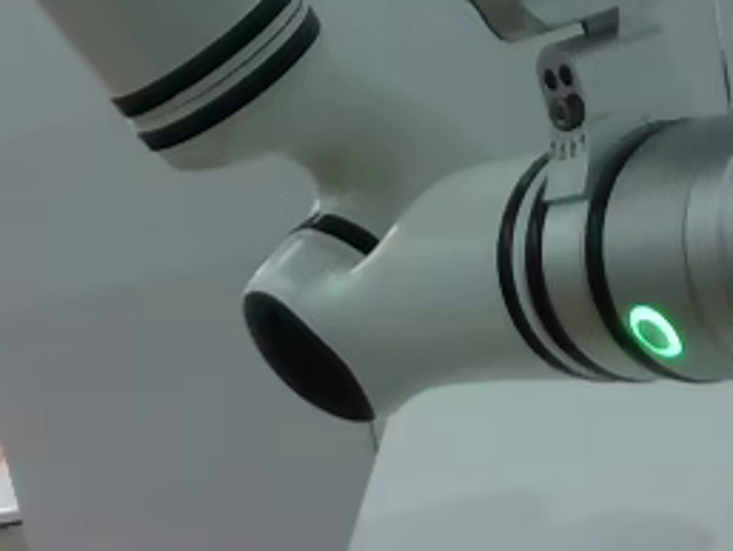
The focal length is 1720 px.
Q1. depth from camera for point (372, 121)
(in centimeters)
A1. 48.9 centimeters

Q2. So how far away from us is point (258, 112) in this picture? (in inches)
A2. 18.7 inches

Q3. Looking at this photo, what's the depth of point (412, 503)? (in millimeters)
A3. 618 millimeters

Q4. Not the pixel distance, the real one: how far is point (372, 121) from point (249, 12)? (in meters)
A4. 0.047 meters

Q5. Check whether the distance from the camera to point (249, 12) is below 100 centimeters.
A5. Yes

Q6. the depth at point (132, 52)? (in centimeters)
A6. 46.5 centimeters

